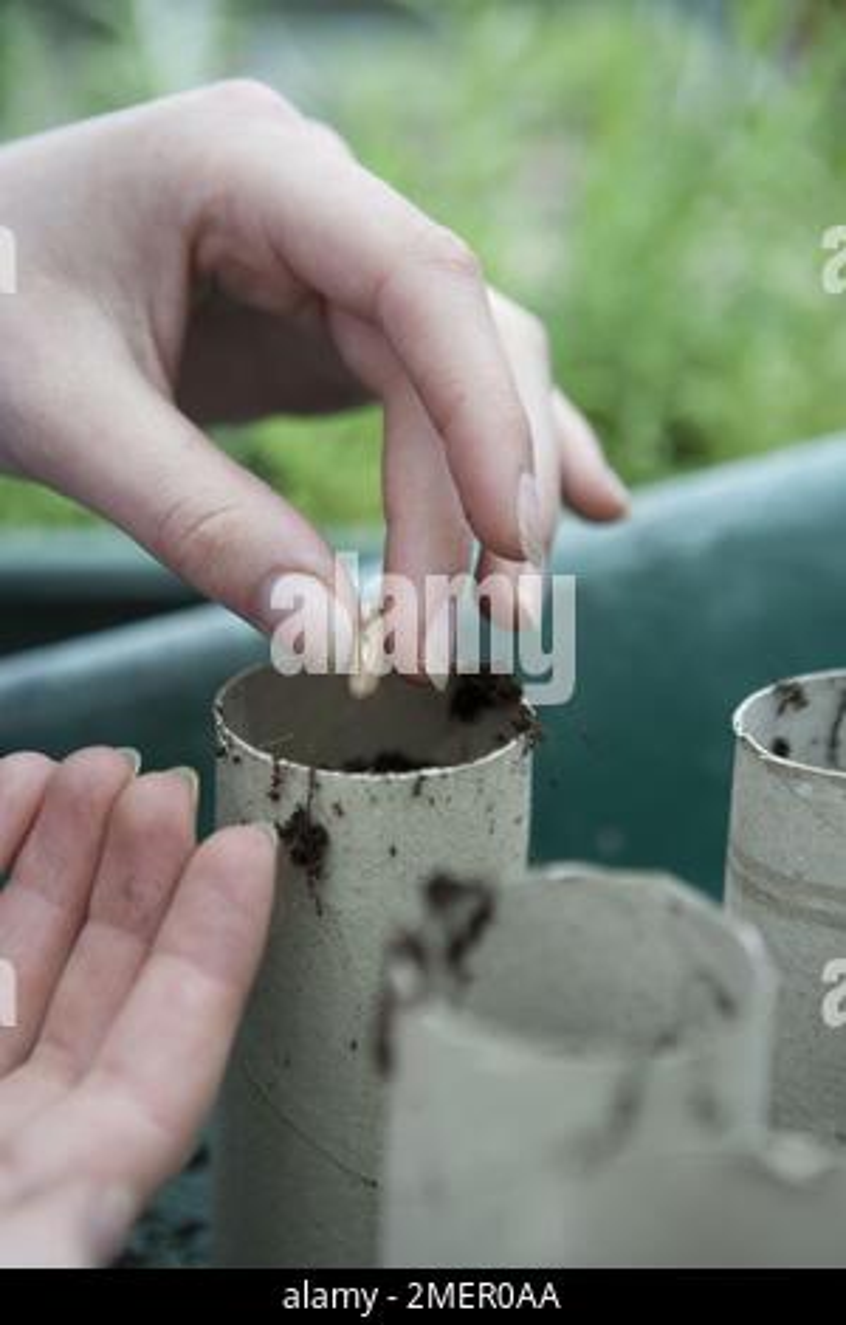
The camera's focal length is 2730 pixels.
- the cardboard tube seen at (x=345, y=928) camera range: 15 inches
